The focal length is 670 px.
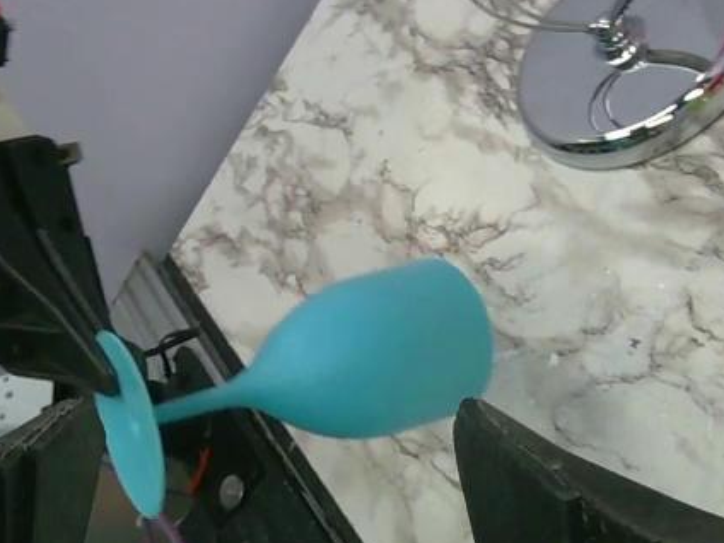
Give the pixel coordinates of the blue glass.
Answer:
(373, 369)

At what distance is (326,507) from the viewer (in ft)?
1.576

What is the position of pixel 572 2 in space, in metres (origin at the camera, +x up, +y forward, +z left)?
(0.177, 0.469, -0.138)

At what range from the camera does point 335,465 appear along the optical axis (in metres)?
0.489

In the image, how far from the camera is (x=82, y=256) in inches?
11.38

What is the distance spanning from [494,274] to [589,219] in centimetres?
6.9

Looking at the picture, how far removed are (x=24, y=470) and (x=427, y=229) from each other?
43.0 centimetres

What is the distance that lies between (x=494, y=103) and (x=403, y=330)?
0.899ft

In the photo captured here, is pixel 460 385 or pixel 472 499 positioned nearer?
pixel 472 499

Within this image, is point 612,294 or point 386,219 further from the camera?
point 386,219

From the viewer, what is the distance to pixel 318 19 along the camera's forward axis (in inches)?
28.80

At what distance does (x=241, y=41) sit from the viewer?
764 millimetres

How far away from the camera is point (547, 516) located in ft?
0.302

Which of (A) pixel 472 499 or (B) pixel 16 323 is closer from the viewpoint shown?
(A) pixel 472 499

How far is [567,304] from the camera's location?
412 millimetres

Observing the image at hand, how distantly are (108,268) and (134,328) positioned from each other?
3.44 inches

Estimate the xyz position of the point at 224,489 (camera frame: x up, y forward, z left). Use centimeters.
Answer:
(-18.6, 55.3, 11.7)

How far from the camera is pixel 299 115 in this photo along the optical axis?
689 millimetres
